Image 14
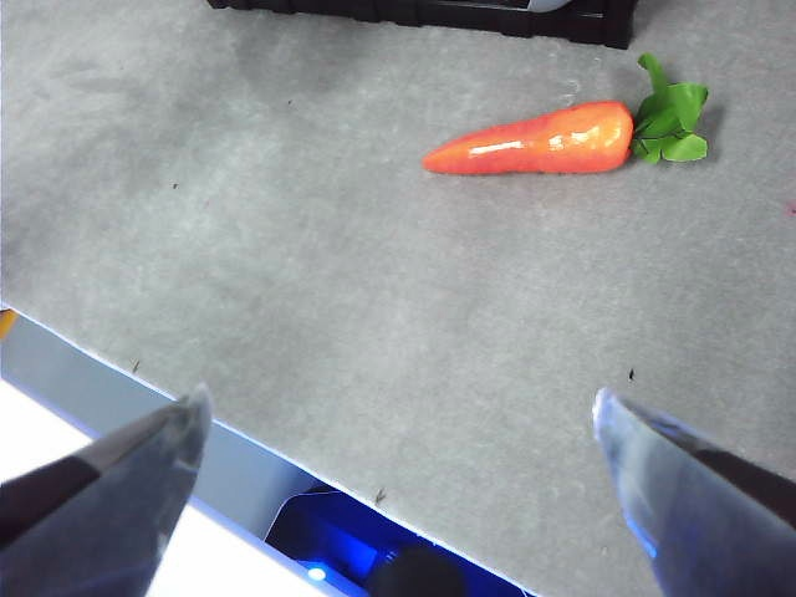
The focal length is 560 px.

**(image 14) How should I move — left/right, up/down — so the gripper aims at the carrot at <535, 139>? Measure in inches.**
3.2 in to the right, 1.4 in up.

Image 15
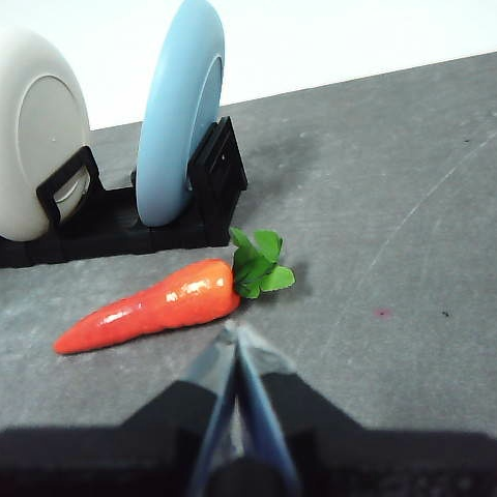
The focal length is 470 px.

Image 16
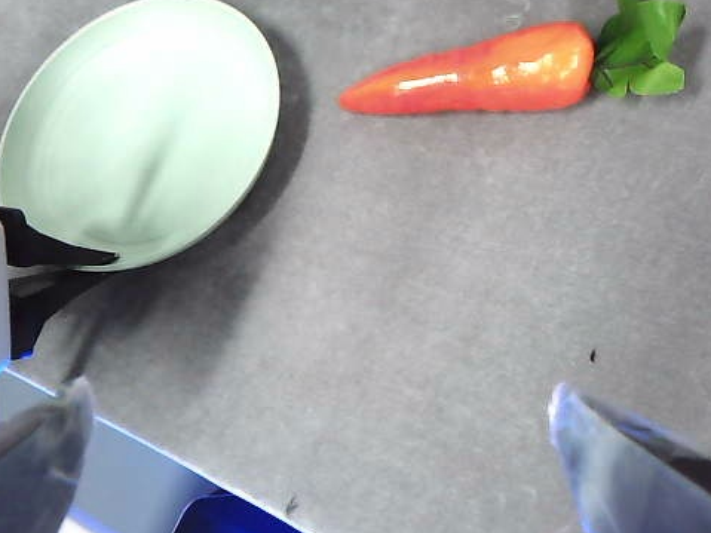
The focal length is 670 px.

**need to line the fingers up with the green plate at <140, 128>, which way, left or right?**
Left.

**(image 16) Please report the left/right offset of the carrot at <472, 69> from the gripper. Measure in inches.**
3.0 in to the right.

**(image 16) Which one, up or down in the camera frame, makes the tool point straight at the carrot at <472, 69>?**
Up.

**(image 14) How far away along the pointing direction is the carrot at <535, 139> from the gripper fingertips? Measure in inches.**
10.0 in.

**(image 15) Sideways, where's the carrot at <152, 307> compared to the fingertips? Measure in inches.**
2.3 in to the left.

